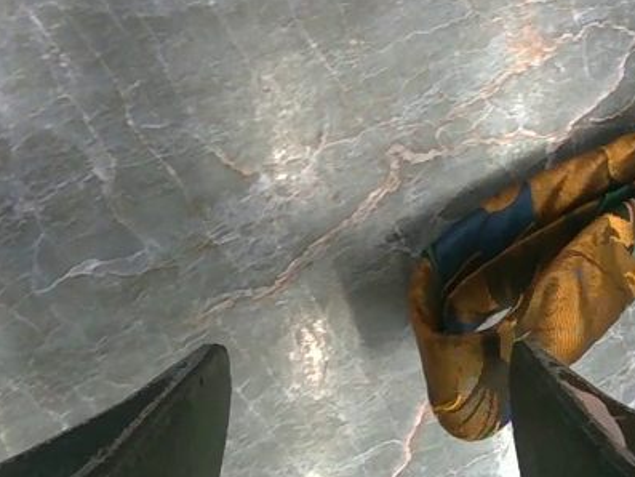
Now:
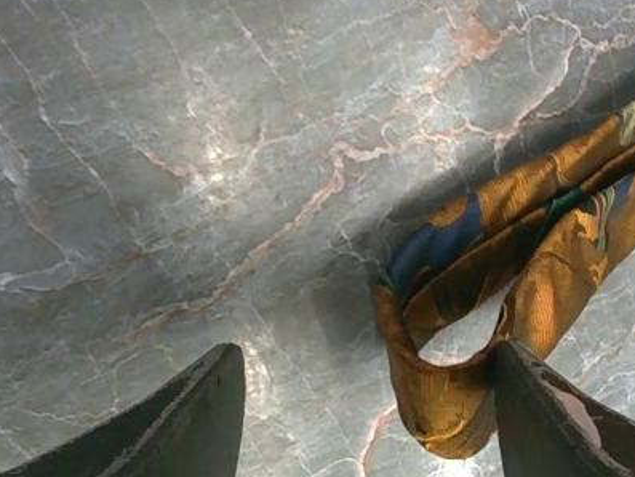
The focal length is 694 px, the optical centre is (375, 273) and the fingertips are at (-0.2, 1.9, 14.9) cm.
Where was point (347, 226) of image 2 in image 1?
[401, 223]
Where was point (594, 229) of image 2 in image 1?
[628, 234]
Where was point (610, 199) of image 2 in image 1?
out of view
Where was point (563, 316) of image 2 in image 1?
[593, 316]
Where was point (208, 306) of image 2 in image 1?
[270, 294]
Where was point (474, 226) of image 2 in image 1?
[526, 214]
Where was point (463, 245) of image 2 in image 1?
[515, 232]
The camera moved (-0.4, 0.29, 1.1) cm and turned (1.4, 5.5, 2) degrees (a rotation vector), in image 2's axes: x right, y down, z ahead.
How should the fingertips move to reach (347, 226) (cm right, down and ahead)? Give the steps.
In image 1: (401, 223)
Lens distortion: small
With the camera's turn undone = (401, 223) rotated by (-1.4, -5.5, -2) degrees = (333, 240)
Parallax in x = 333 - 347 = -14 px
Pixels from centre = 333 - 375 = -42 px
Depth = (focal length × move right - pixels from centre × move ahead) / parallax = (694 × (-0.4) - (-42) × 1.1) / (-14) = (-277.6 - (-46.2)) / (-14) = -231.4 / (-14) = 16.5 cm
Right of the camera = (x - centre x) × depth / focal length = (347 - 375) × 16.5 / 694 = -0.7 cm
Down from the camera = (y - centre y) × depth / focal length = (226 - 273) × 16.5 / 694 = -1.1 cm
From the fingertips = (right, down, depth) - fingertips = (-0.7, -1.1, 16.5) - (-0.2, 1.9, 14.9) = (-0.5, -3.0, 1.6) cm
Between the fingers? no
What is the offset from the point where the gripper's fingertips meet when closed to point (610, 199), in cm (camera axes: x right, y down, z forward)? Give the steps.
In image 1: out of view, so can't triangulate
Depth ≈ 19.2 cm
Right of the camera = (x - centre x) × depth / focal length = (610 - 375) × 19.2 / 694 = 6.5 cm
Down from the camera = (y - centre y) × depth / focal length = (199 - 273) × 19.2 / 694 = -2.0 cm
From the fingertips = (right, down, depth) - fingertips = (6.5, -2.0, 19.2) - (-0.2, 1.9, 14.9) = (6.7, -3.9, 4.3) cm
Between the fingers? no
